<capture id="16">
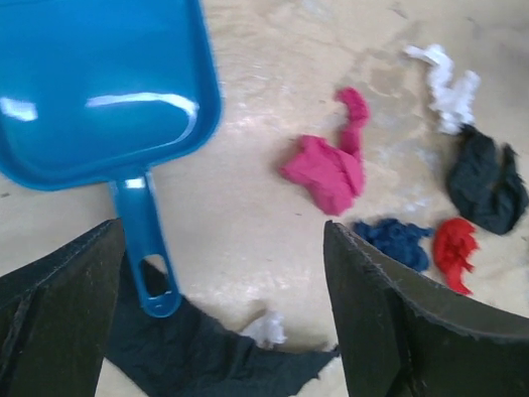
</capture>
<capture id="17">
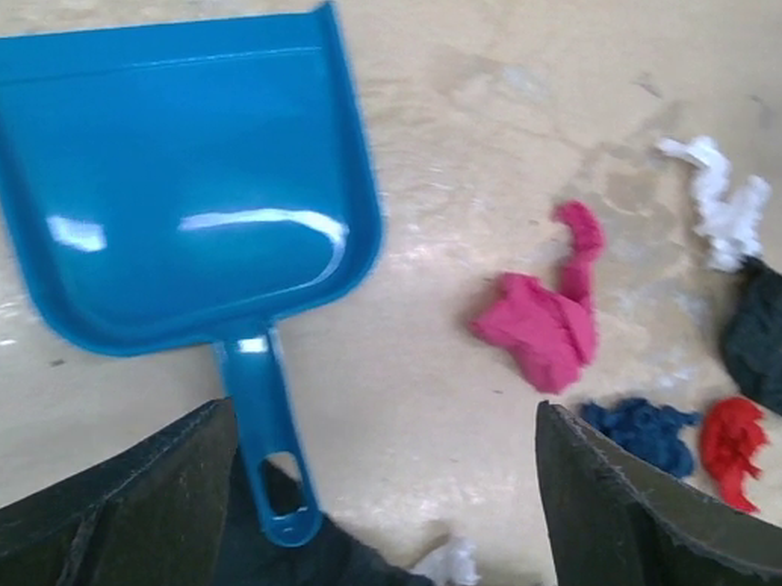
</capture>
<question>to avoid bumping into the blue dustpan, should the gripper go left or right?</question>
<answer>Right</answer>
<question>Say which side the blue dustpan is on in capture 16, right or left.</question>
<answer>Left</answer>
